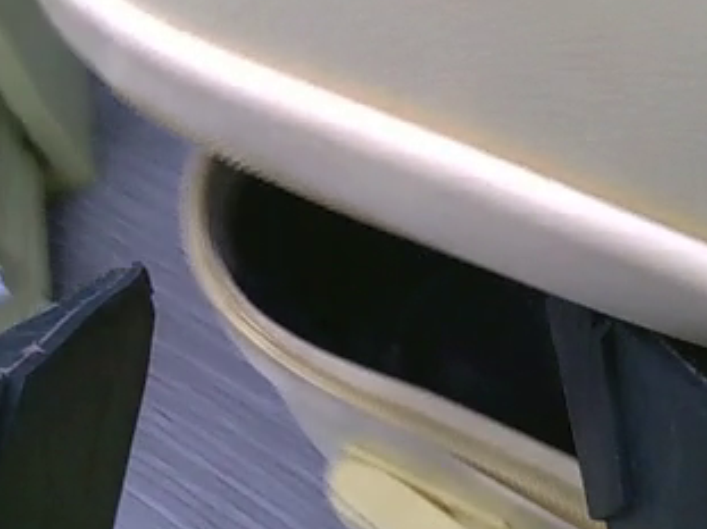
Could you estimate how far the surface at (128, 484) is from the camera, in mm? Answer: I'd say 325 mm.
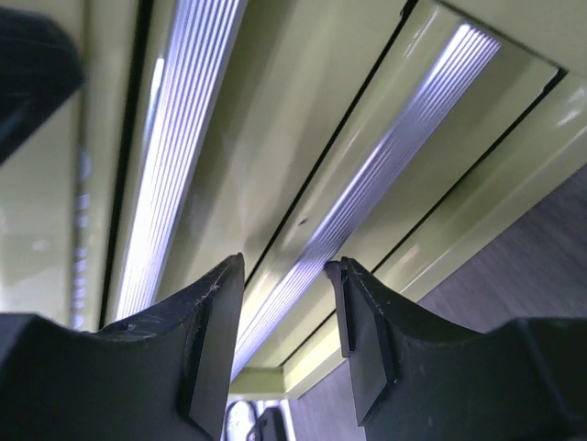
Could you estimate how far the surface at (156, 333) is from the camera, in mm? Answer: I'd say 67 mm.
